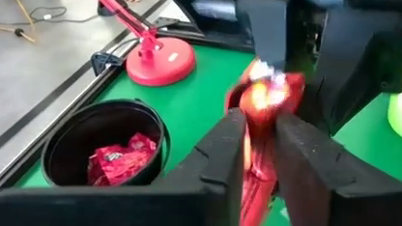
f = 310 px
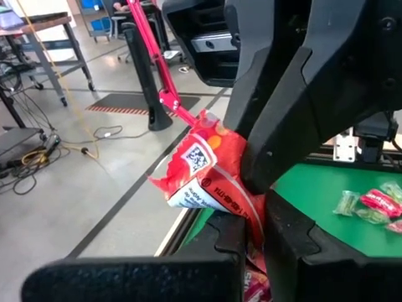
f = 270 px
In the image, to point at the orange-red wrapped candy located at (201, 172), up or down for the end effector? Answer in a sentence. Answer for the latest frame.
To aim directly at the orange-red wrapped candy located at (201, 172), the end effector must shift, in its own camera frame, up.
